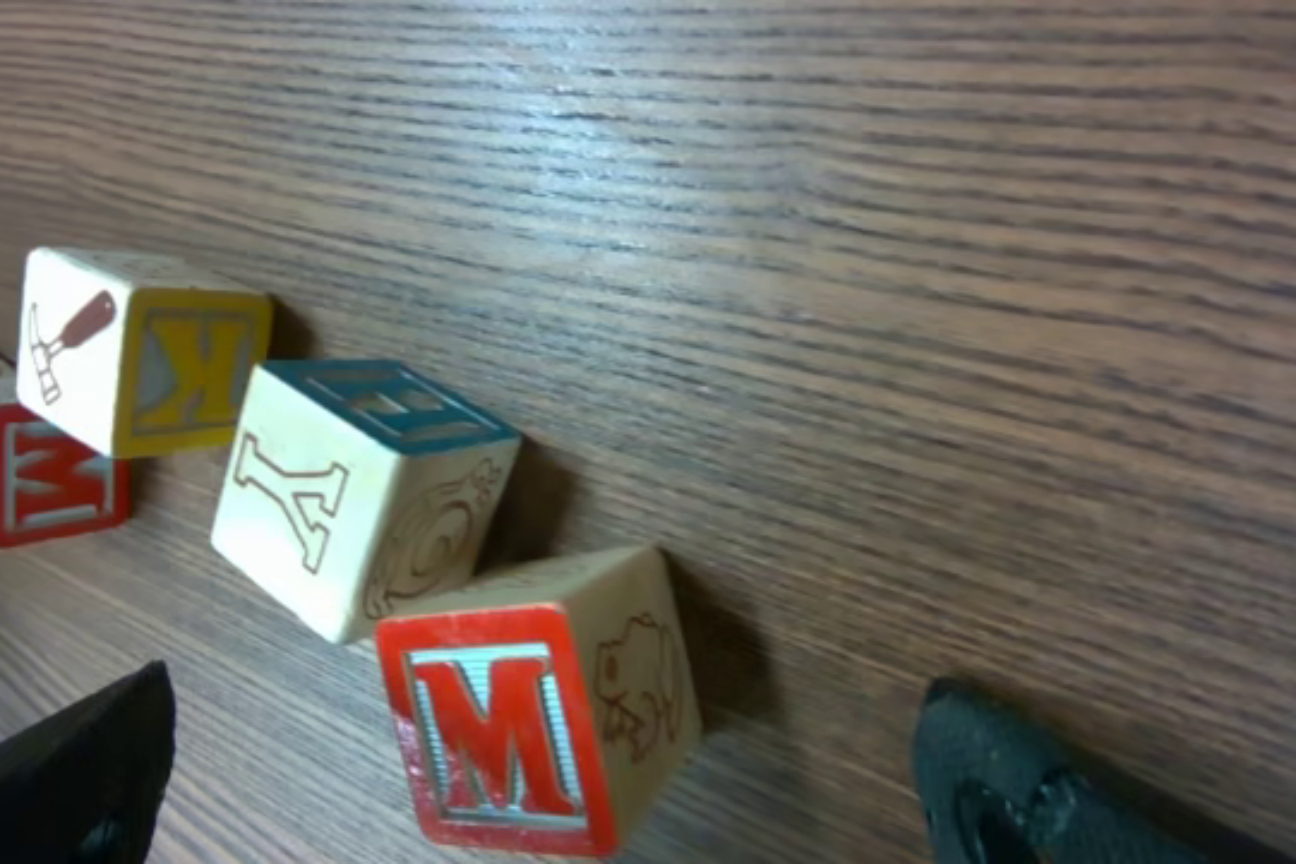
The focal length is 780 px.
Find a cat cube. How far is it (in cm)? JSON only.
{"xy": [536, 658], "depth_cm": 8.8}
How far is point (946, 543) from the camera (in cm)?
9.4
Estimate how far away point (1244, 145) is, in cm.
7.7
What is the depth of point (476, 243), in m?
0.12
